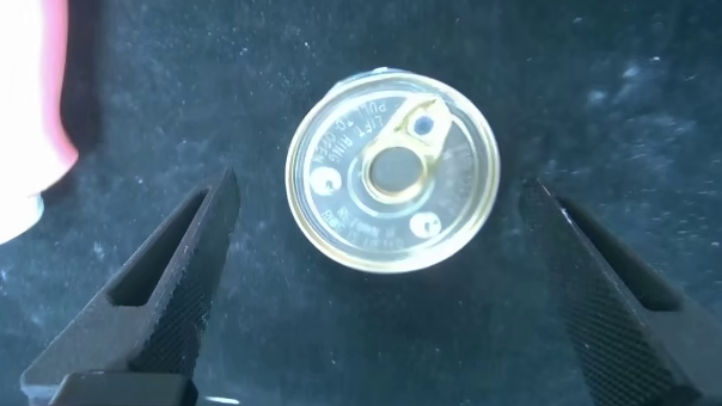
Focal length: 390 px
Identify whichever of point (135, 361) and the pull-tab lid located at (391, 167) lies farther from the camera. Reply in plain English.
That would be the pull-tab lid located at (391, 167).
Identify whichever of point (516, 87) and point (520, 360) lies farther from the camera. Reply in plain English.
That would be point (520, 360).
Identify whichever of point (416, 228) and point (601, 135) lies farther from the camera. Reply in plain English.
That would be point (601, 135).
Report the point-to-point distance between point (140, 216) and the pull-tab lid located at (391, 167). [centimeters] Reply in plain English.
That's roughly 11.5 centimeters.
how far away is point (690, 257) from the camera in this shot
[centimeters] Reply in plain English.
It's 17.0 centimeters away.
